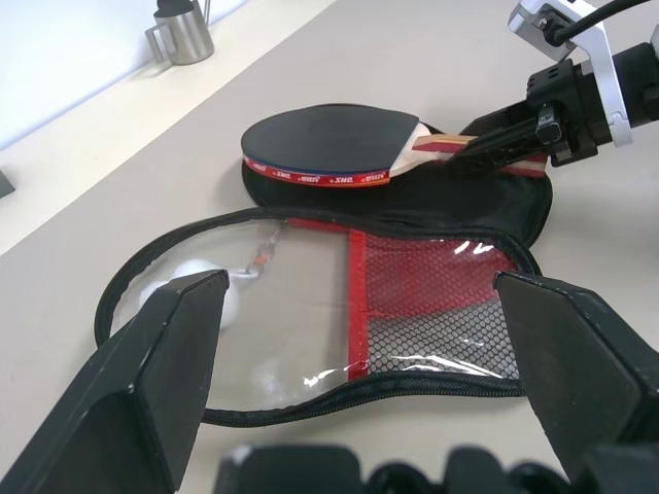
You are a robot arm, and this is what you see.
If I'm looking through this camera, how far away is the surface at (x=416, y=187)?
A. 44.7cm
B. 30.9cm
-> B
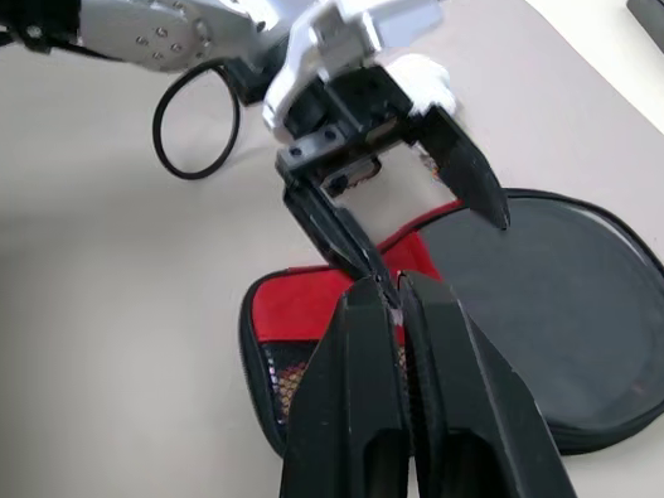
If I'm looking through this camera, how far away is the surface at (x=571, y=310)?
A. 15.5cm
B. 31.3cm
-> B
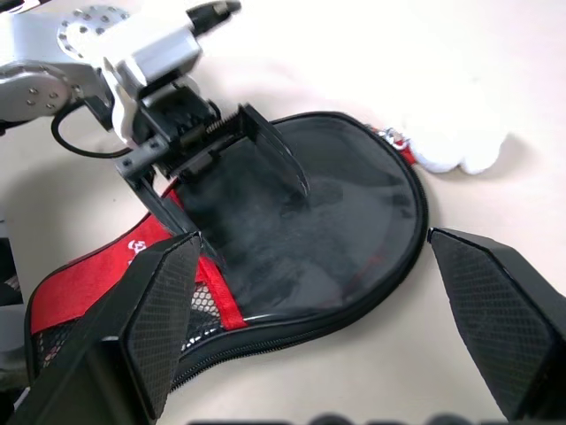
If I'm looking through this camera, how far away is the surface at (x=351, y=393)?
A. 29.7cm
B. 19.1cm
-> B
